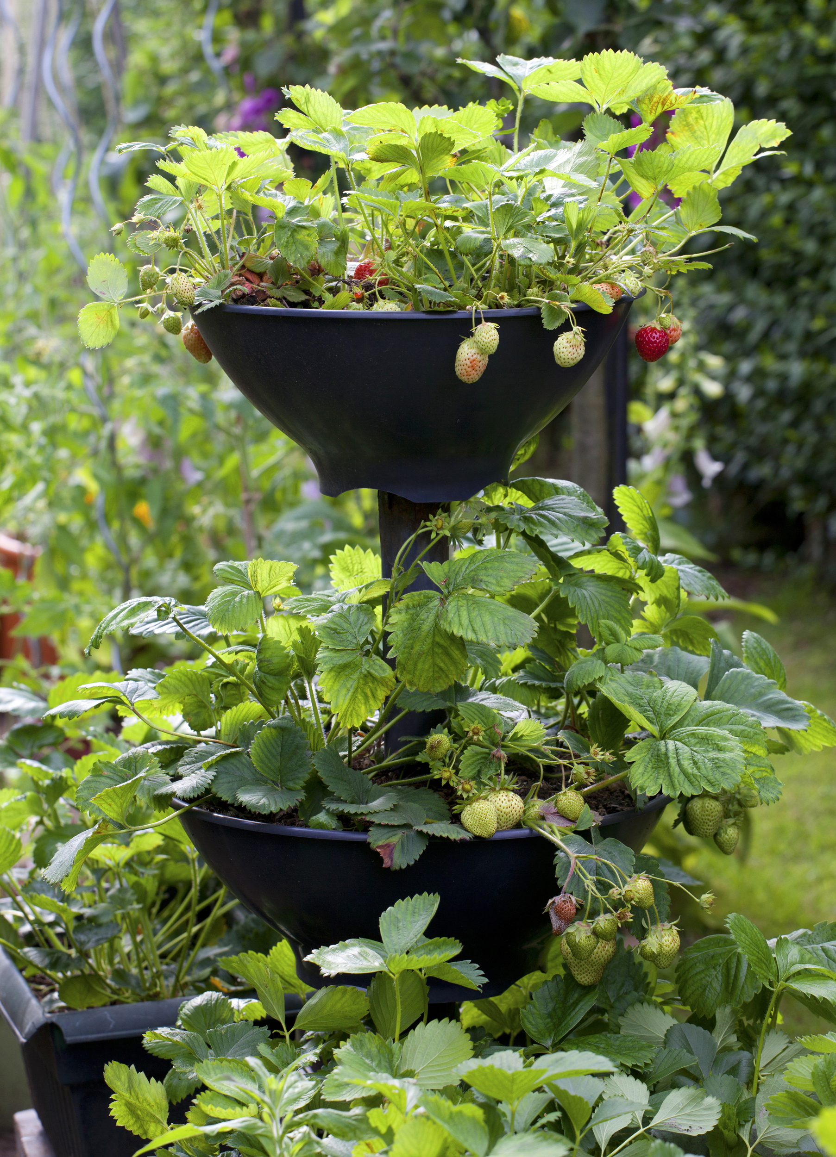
From the lens, the planter support column is about 125.7 cm away.
In the real world, the longest dimension of the strawberry plant at (438, 206) is about 50.4 cm.
Taking its longest dimension, the black plastic pot rim at (362, 836) measures about 34.4 cm.
The straight-line distance between the lower tier planter bowl at (362, 886) and the tiered black planter at (413, 469) is 30.4 cm.
The distance from the camera to the strawberry plant at (438, 206) is 108.3 cm.
